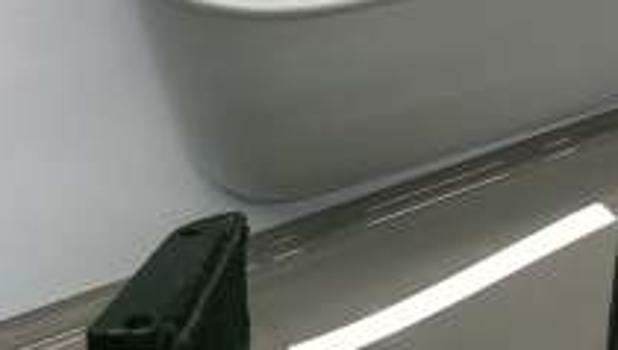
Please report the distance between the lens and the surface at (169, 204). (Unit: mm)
195 millimetres.
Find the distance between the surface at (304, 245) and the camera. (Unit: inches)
7.2 inches.
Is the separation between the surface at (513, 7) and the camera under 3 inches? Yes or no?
No.
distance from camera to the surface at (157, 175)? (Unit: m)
0.202 metres.
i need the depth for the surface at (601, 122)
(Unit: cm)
20.9 centimetres.
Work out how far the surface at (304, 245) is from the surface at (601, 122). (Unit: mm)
111 millimetres.
